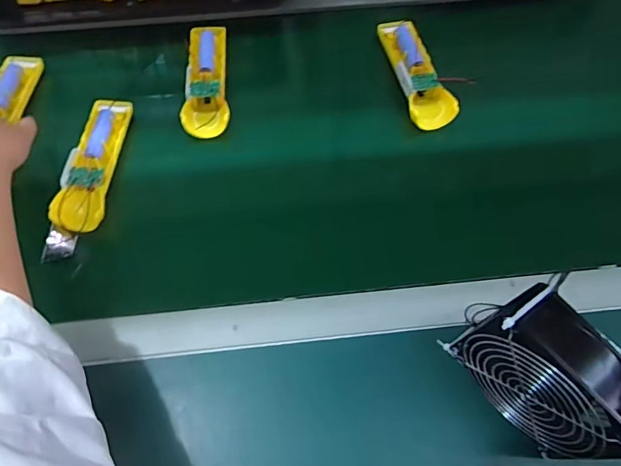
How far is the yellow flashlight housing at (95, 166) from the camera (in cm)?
49.8
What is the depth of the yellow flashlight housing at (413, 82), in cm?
55.8
